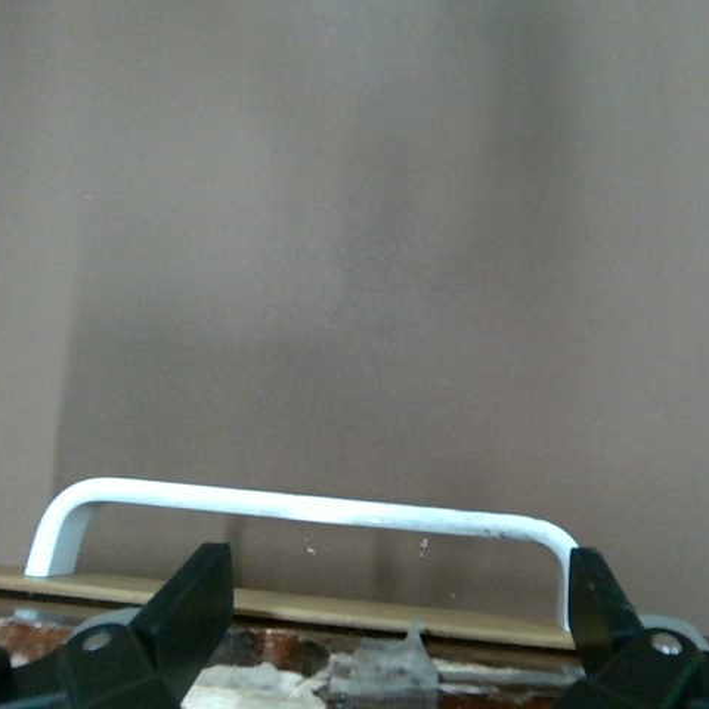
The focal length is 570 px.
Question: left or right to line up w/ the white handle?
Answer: Left, no doubt.

